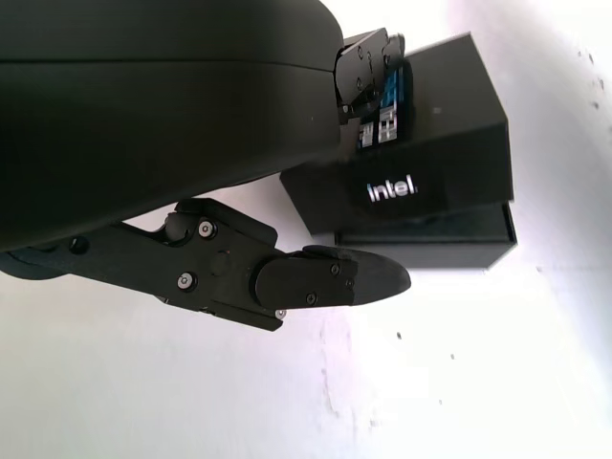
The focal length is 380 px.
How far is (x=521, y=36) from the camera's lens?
239 millimetres

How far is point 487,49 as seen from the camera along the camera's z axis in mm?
238

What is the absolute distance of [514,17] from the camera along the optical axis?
245 mm

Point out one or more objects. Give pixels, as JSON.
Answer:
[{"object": "lid", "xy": [421, 144]}]
